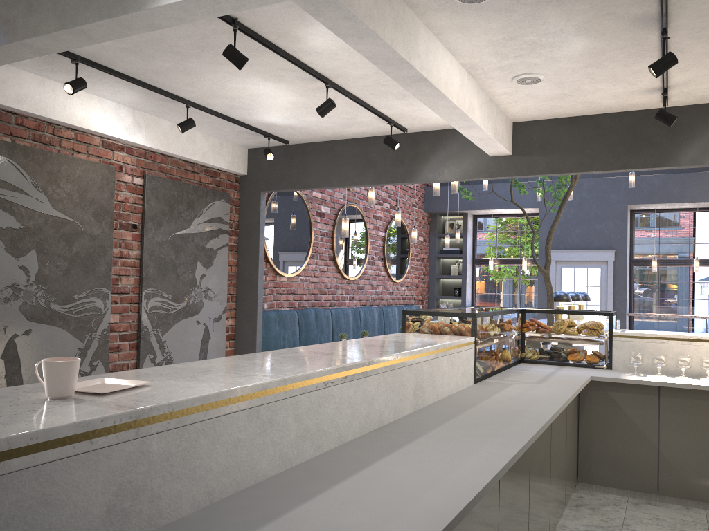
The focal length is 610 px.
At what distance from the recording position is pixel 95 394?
159 centimetres

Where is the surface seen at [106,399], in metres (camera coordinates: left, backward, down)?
(0.61, -1.52, 0.32)

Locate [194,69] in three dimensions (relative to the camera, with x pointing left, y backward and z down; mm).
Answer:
(1159, -4460, -1468)

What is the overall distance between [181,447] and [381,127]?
481 centimetres

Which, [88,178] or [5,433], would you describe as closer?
[5,433]

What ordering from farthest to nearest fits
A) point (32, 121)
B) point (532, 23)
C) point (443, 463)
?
point (32, 121) > point (532, 23) > point (443, 463)

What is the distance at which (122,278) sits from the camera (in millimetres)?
5552

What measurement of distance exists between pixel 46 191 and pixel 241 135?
2158mm

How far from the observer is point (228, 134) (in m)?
6.37

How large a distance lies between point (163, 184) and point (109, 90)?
114cm

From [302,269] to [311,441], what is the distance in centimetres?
612

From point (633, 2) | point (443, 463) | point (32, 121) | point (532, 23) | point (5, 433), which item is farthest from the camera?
point (32, 121)

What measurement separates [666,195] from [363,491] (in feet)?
33.6

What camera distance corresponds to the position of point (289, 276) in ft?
25.9

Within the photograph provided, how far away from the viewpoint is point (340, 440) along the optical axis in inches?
90.8

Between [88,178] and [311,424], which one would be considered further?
[88,178]

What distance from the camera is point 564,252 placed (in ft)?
36.2

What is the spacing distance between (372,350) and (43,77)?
360 centimetres

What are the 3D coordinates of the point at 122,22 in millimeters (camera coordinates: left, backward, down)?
(1122, -2974, -1207)

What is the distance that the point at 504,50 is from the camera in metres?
3.96

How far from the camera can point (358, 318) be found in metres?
9.39

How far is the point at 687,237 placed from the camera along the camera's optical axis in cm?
1088

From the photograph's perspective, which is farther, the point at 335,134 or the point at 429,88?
the point at 335,134
